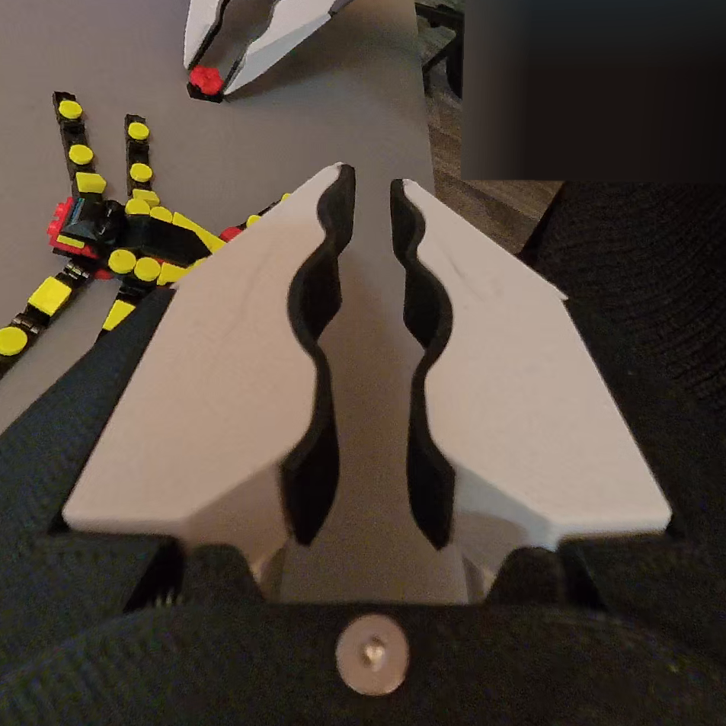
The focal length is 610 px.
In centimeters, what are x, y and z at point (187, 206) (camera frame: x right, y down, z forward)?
(-7.3, -6.8, 24.8)

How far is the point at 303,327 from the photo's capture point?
0.299 ft

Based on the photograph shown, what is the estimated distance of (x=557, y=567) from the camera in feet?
0.216

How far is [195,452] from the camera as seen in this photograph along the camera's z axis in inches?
2.97

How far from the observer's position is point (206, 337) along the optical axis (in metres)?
0.089

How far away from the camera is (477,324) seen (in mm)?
90

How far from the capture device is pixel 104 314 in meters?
0.207

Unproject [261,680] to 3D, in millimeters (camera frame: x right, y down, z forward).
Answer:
(-8, 24, 55)

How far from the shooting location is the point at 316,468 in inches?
3.03

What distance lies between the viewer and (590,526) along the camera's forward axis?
0.068 metres

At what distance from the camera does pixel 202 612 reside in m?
0.059

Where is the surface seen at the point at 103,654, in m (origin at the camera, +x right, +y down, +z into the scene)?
(-0.021, 0.022, 0.057)
